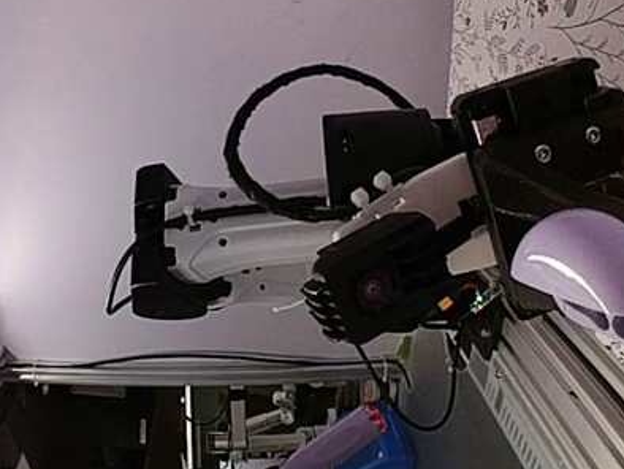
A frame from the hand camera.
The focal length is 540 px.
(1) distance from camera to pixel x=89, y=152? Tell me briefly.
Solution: Approximately 740 mm.
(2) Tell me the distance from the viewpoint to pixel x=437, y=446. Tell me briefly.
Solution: About 729 mm.
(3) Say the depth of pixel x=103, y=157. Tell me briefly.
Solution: Looks like 746 mm.
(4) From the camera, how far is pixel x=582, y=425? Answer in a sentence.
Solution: The depth is 387 mm.
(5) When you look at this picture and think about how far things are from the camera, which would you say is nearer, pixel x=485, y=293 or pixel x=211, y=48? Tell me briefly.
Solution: Pixel x=485, y=293.
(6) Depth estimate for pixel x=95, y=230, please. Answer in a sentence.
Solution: The camera is 784 mm from pixel x=95, y=230.
